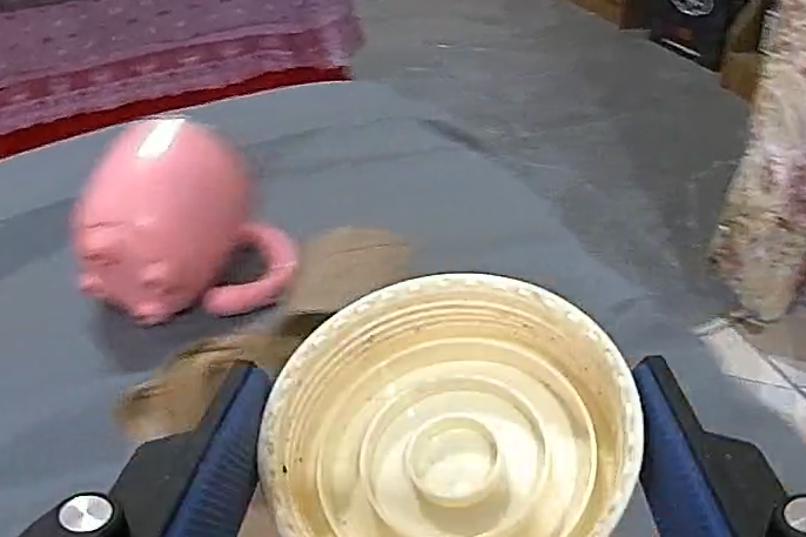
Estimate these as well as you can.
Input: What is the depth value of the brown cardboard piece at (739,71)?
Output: 1780 millimetres
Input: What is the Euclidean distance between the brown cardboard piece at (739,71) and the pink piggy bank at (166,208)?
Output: 1762 millimetres
